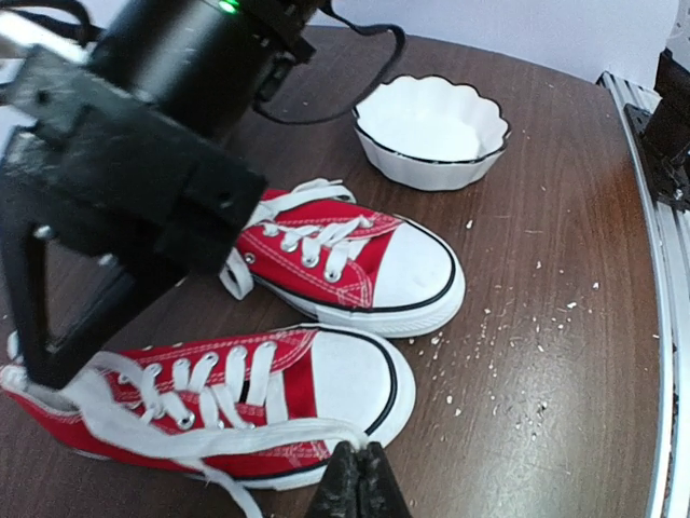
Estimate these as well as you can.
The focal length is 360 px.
Would the bowl at (429,132) fit inside a box that only just holds the white rubber toe cap at (415,270)?
No.
A tray lid slides in from the camera's right side. Which is hidden first: the shoe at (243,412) or the white rubber toe cap at (415,270)?
The white rubber toe cap.
To stack the white rubber toe cap at (415,270) on top of the shoe, which way across the picture must the white rubber toe cap at (415,270) be moved, left or right?
Left.
If this photo were flipped upside down, would the shoe appear above the white rubber toe cap at (415,270)?
Yes.
